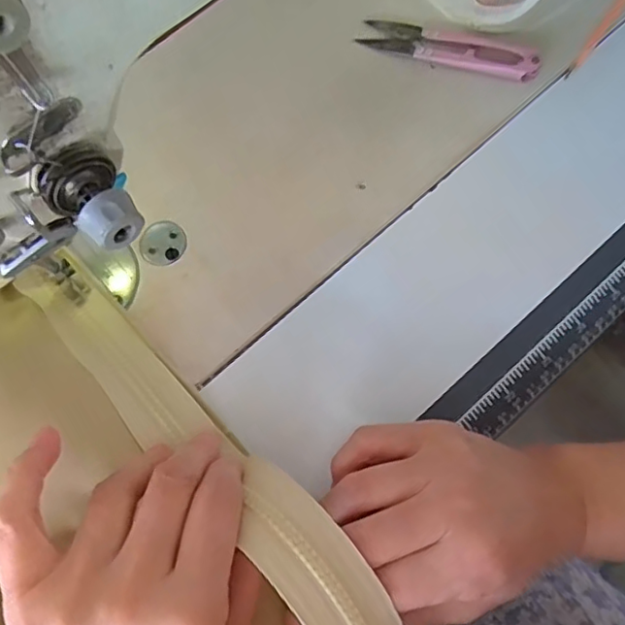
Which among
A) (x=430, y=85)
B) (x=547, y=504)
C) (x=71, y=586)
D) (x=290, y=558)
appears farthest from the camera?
(x=430, y=85)

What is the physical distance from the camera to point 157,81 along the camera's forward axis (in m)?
0.332

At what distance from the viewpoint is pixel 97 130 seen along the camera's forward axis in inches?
7.56

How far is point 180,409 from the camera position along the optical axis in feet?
0.940

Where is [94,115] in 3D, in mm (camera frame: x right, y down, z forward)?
(-68, -61, 187)

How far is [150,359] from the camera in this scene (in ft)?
0.974

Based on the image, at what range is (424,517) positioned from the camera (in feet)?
0.758

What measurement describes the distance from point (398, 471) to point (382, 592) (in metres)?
0.045

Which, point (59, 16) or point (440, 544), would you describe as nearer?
point (59, 16)

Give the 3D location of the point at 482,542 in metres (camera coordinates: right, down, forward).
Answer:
(0.064, 0.086, 0.225)

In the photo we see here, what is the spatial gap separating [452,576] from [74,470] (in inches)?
6.30

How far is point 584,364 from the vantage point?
0.992 metres

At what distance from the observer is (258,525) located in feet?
0.728

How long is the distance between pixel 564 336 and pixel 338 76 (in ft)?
0.622

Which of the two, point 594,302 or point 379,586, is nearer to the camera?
point 379,586

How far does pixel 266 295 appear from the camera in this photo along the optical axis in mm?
311

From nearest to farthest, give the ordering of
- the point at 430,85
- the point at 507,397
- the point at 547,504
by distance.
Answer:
1. the point at 547,504
2. the point at 507,397
3. the point at 430,85

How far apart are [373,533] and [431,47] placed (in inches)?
10.55

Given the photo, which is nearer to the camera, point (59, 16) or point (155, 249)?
point (59, 16)

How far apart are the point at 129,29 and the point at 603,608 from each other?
435mm

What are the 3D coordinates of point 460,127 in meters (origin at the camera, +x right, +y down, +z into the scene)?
(0.082, -0.102, 0.334)

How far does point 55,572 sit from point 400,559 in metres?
0.121

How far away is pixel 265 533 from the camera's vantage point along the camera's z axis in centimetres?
22.0
